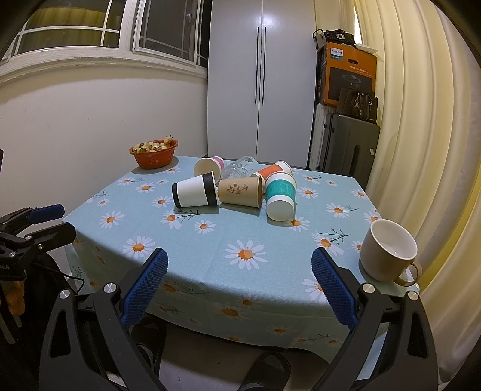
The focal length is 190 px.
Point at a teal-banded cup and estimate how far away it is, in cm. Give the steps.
Location: (281, 185)
Edge pixels: (265, 196), (295, 196)
Span in the image = 295 - 265 = 30 px
Physical span ≈ 5.8 cm
Depth = focal length × physical span / span in the image = 190 × 5.8 / 30 = 36.7 cm
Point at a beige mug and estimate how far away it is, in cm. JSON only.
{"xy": [379, 257], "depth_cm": 19.8}
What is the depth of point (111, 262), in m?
0.285
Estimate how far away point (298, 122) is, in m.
1.514
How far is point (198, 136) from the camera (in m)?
1.673
